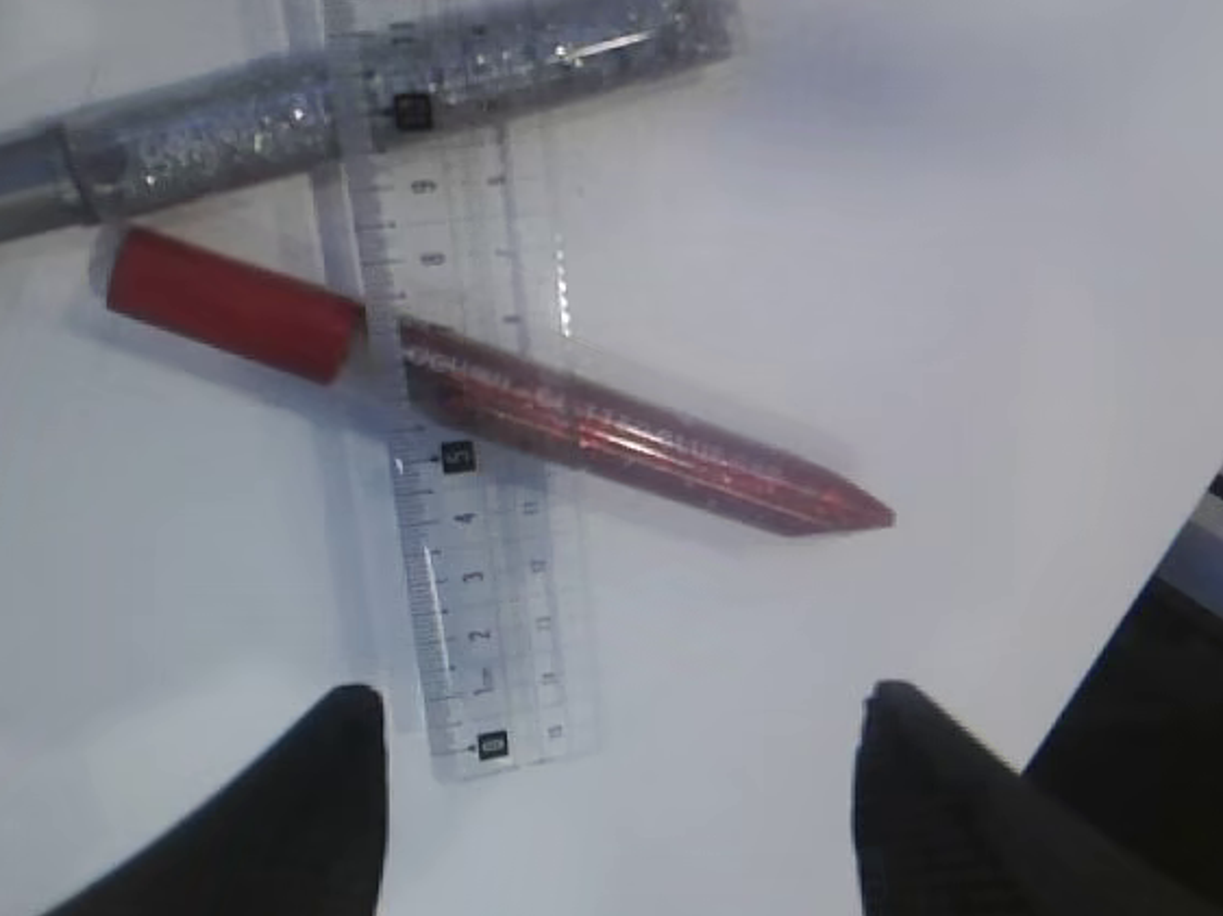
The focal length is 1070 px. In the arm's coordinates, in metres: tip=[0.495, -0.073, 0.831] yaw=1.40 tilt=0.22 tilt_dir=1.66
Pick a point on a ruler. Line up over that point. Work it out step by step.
Ruler: at (462, 536)
Where the gripper would land: (535, 544)
Offset right in the picture ≈ -0.013 m
Offset up in the picture ≈ 0.003 m
Picture right, in the arm's axes = (cos(yaw), sin(yaw)) = (cos(1.40), sin(1.40)) = (0.170, 0.985)
Picture up, in the arm's axes = (-sin(yaw), cos(yaw)) = (-0.985, 0.170)
Move = offset right × picture right + offset up × picture up = -0.013 × (0.170, 0.985) + 0.003 × (-0.985, 0.170) = (-0.005, -0.012) m
Target = tip + move = (0.495, -0.073) + (-0.005, -0.012) = (0.490, -0.085) m
Distance to move = √((-0.005)² + (-0.012)²) = 0.013 m
Lined up already (within 0.02 m)? 0.013 < 0.02, so yes
